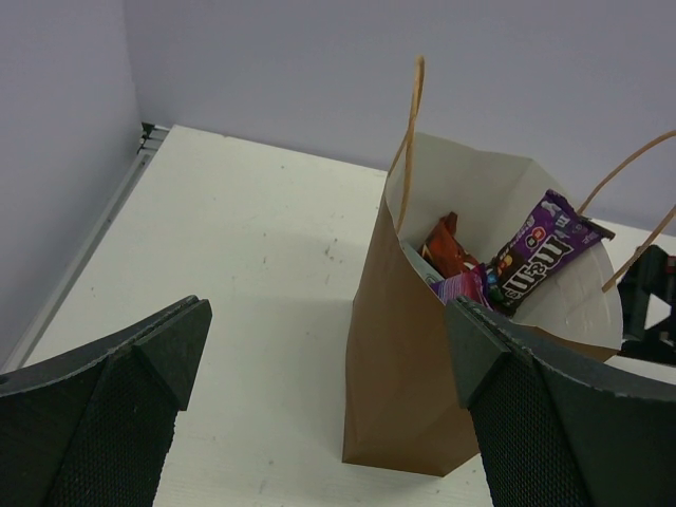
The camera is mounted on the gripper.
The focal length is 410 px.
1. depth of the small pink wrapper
356 mm
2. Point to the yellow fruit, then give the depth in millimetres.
not in this picture
